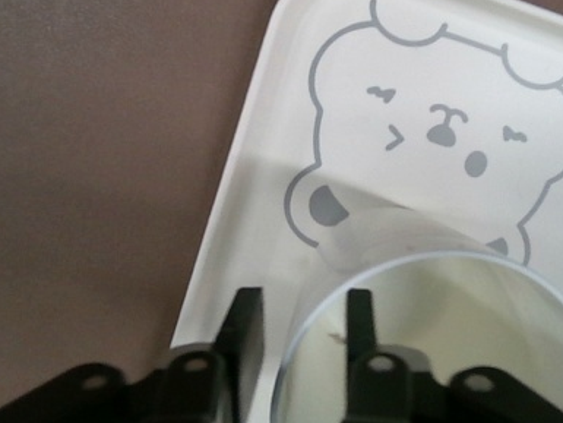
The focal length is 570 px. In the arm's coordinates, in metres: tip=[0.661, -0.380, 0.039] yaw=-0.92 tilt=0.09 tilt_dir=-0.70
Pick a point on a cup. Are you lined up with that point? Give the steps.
Cup: pixel (443, 357)
Going straight down, the gripper lands at: (302, 342)
Gap right in the image ≈ 0.049 m
Gap up in the image ≈ -0.021 m
Image right, in the arm's axes = (cos(yaw), sin(yaw)) = (cos(-0.92), sin(-0.92)) = (0.606, -0.796)
Image up, in the arm's axes = (-sin(yaw), cos(yaw)) = (0.796, 0.606)
Move = gap right · image right + gap up · image up = 0.049 · (0.606, -0.796) + (-0.021) · (0.796, 0.606) = (0.013, -0.052) m
New position = tip + move = (0.661, -0.380) + (0.013, -0.052) = (0.674, -0.432) m
Distance to move = √(0.013² + (-0.052)²) = 0.054 m
Lined up (within 0.02 m)? 0.054 ≥ 0.02, so no
